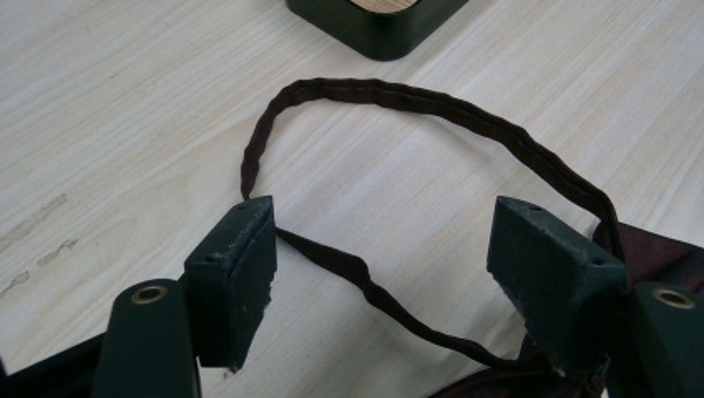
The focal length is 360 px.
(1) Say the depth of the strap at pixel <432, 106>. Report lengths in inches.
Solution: roughly 7.2 inches
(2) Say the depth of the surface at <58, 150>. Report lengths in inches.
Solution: roughly 7.5 inches
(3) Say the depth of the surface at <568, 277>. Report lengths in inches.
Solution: roughly 2.7 inches
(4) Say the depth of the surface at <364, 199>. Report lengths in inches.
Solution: roughly 6.6 inches
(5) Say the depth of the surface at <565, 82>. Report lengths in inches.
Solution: roughly 7.4 inches
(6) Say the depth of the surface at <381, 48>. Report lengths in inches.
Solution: roughly 7.6 inches
